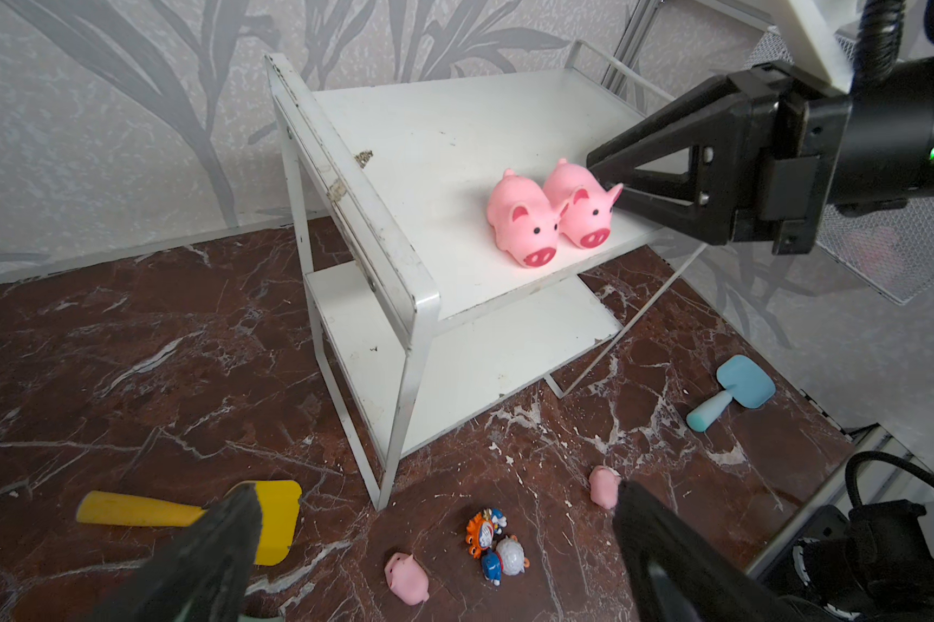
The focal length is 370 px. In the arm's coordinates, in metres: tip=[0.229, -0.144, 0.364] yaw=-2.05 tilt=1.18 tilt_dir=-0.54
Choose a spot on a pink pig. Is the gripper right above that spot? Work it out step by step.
Pink pig: at (571, 185)
Where the gripper would land: (379, 598)
Offset right in the image ≈ 0.072 m
Offset up in the image ≈ 0.142 m
Image right, in the arm's axes = (cos(yaw), sin(yaw)) = (cos(-2.05), sin(-2.05)) = (-0.461, -0.887)
Image up, in the arm's axes = (-sin(yaw), cos(yaw)) = (0.887, -0.461)
Move = offset right × image right + offset up × image up = 0.072 × (-0.461, -0.887) + 0.142 × (0.887, -0.461) = (0.093, -0.129) m
Goal = tip + move = (0.229, -0.144) + (0.093, -0.129) = (0.322, -0.273) m
Length of the move = √(0.093² + (-0.129)²) = 0.159 m
Lined up (within 0.02 m)? 0.159 ≥ 0.02, so no
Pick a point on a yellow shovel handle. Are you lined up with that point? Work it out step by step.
Yellow shovel handle: at (105, 508)
Where the gripper would land: (379, 598)
Offset right in the image ≈ -0.267 m
Offset up in the image ≈ 0.063 m
Image right, in the arm's axes = (cos(yaw), sin(yaw)) = (cos(-2.05), sin(-2.05)) = (-0.461, -0.887)
Image up, in the arm's axes = (-sin(yaw), cos(yaw)) = (0.887, -0.461)
Move = offset right × image right + offset up × image up = -0.267 × (-0.461, -0.887) + 0.063 × (0.887, -0.461) = (0.179, 0.208) m
Goal = tip + move = (0.229, -0.144) + (0.179, 0.208) = (0.408, 0.064) m
Length of the move = √(0.179² + 0.208²) = 0.274 m
Lined up (within 0.02 m)? 0.274 ≥ 0.02, so no
